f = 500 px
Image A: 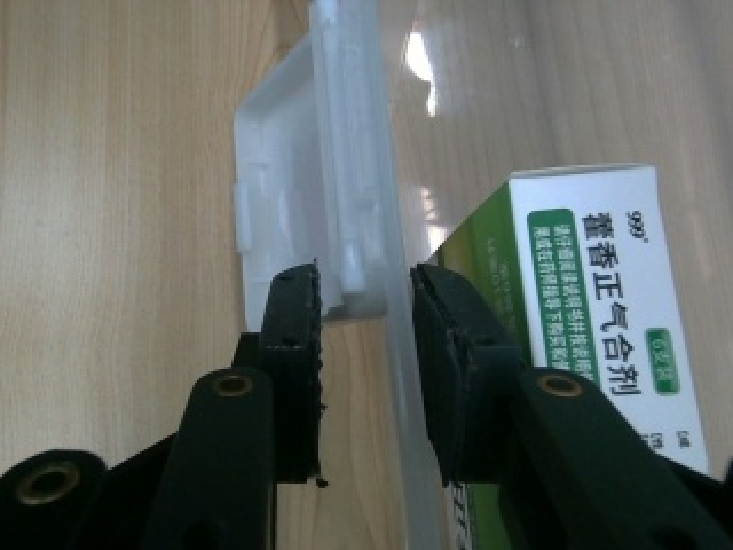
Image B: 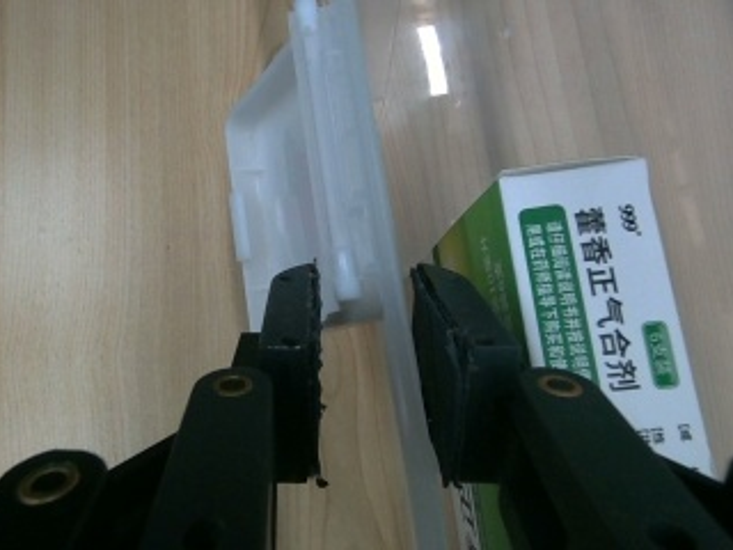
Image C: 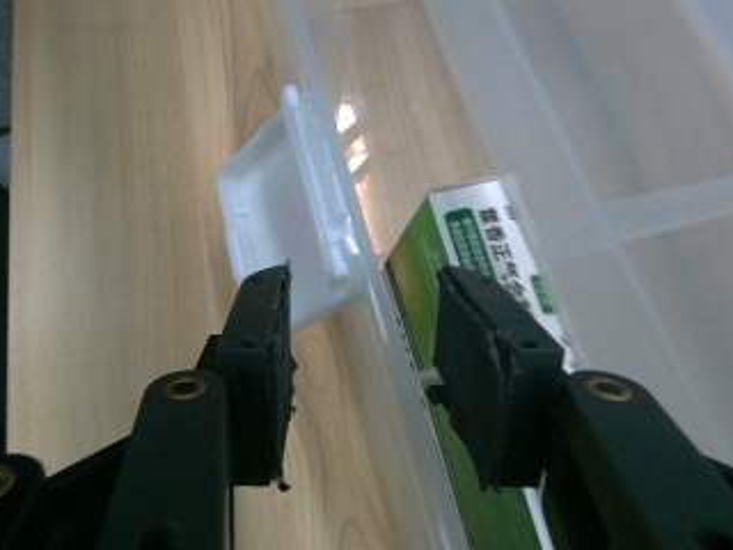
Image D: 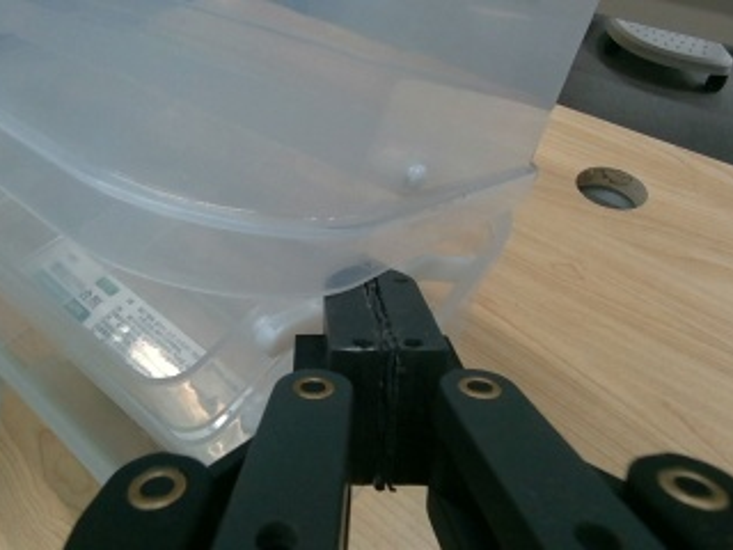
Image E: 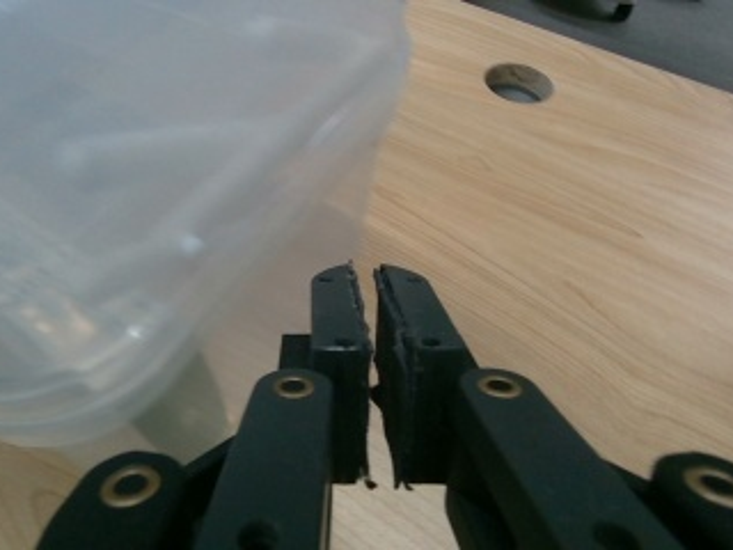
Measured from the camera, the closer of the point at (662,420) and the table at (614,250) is the point at (662,420).
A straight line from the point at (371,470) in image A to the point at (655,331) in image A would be 0.113m long.
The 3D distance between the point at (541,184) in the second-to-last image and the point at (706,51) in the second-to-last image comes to 1.642m.
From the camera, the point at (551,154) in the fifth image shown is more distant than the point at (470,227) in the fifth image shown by 0.045m.
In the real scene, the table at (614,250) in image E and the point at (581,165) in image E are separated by 0.068m, point to point.
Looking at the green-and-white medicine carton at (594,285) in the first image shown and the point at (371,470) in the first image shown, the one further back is the point at (371,470) in the first image shown.
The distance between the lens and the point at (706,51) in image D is 1.613m.
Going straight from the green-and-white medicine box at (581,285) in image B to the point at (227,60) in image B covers 0.171m.
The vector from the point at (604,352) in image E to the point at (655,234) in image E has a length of 0.092m.
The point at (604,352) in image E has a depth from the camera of 0.247m.
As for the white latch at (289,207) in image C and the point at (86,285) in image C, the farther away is the point at (86,285) in image C.
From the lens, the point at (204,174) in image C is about 0.252m away.
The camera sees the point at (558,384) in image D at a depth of 0.277m.
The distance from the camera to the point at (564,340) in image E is 0.248m.
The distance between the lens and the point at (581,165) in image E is 0.326m.
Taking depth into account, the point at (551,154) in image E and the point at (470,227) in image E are 0.090m apart.
